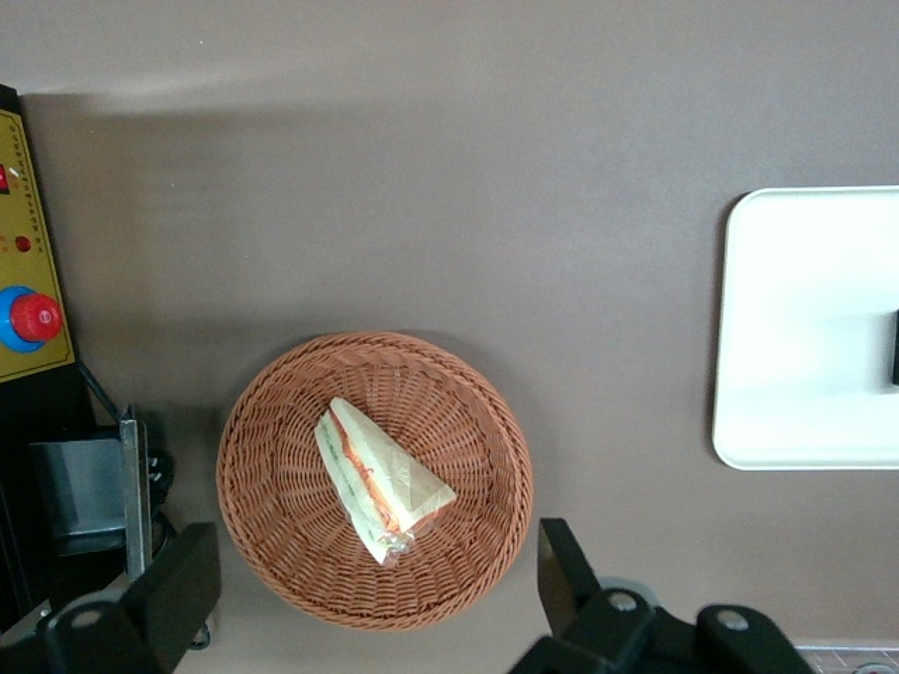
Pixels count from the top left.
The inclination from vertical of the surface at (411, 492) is 3°.
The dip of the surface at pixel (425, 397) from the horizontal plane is 6°.
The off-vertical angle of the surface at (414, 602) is 37°.
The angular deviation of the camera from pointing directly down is 9°.
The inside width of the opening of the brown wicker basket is 10.8 inches.
